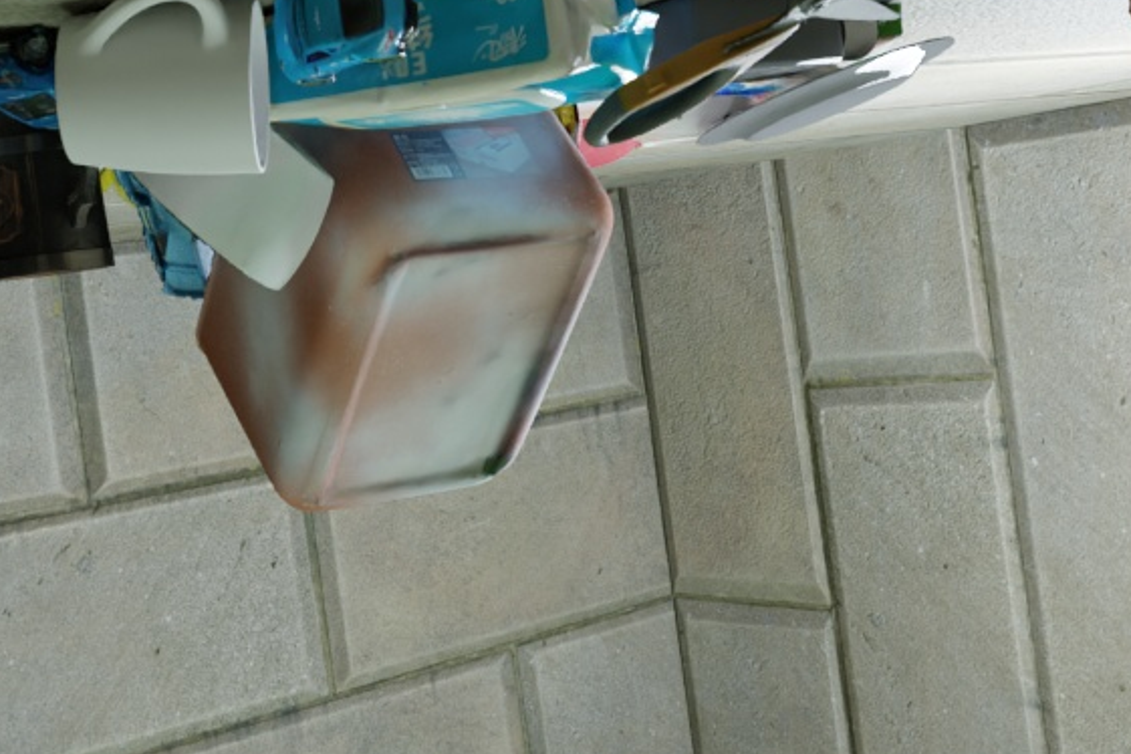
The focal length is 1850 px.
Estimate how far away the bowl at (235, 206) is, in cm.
97.6
